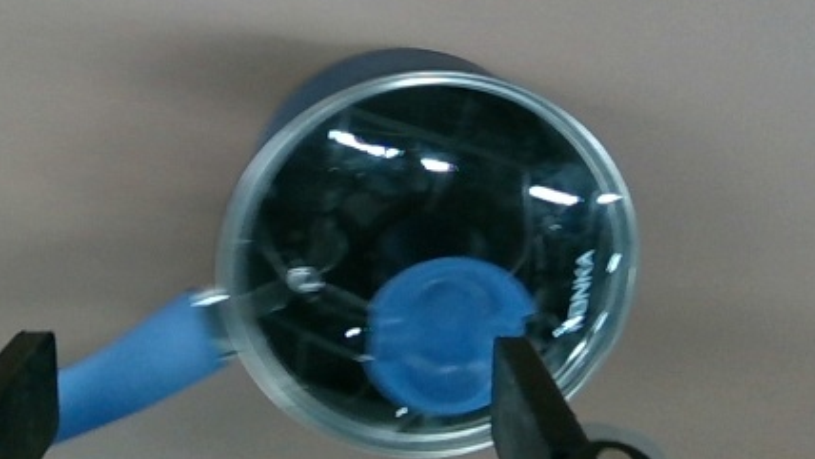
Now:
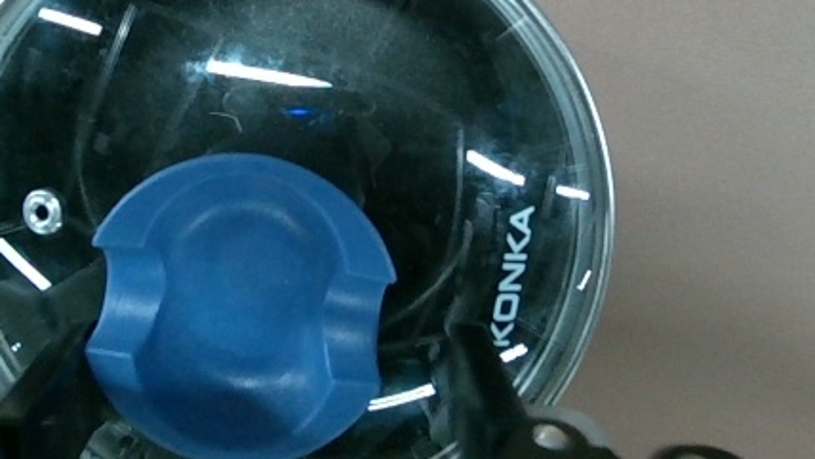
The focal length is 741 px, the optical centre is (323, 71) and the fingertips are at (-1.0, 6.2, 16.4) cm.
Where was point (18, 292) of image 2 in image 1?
[280, 323]
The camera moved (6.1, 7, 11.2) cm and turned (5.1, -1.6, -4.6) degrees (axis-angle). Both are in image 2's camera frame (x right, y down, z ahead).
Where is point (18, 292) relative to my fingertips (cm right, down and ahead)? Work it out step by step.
Same point in image 1: (280, 323)
Lens distortion: small
With the camera's turn undone = (280, 323) rotated by (-5.1, 1.6, 4.6) degrees = (276, 395)
Disparity in x = 276 - 18 = 258 px
Pixels from centre = 276 - 323 = -47 px
Depth = (focal length * move right - pixels from centre * move ahead) / disparity = (741 * 6.1 - (-47) * 11.2) / 258 = (4520.1 - (-526.4)) / 258 = 5046.5 / 258 = 19.6 cm
Right of the camera = (x - centre x) * depth / focal length = (18 - 323) * 19.6 / 741 = -8.1 cm
Down from the camera = (y - centre y) * depth / focal length = (292 - 71) * 19.6 / 741 = 5.8 cm
From the fingertips = (right, down, depth) - fingertips = (-8.1, 5.8, 19.6) - (-1.0, 6.2, 16.4) = (-7.1, -0.4, 3.2) cm
Between the fingers? no
